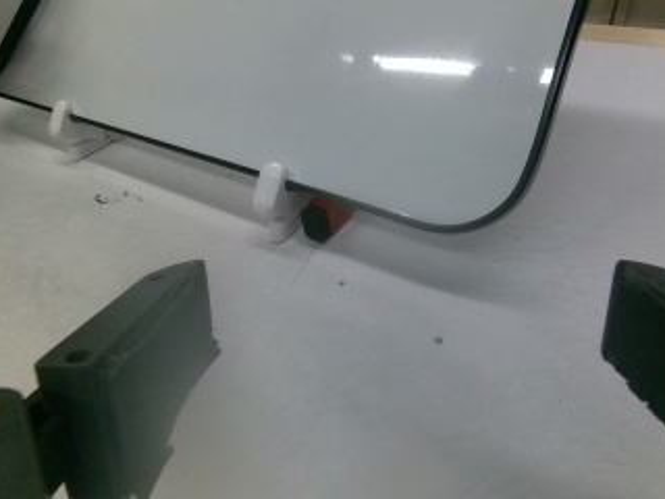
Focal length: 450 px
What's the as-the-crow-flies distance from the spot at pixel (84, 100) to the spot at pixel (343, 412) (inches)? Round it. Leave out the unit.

9

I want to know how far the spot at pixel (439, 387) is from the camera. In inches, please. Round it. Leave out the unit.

6

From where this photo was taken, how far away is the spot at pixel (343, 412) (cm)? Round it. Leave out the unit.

15

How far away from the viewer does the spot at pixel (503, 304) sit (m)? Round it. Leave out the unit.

0.17

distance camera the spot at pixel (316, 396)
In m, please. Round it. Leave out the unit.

0.15

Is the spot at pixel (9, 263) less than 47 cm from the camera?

Yes.

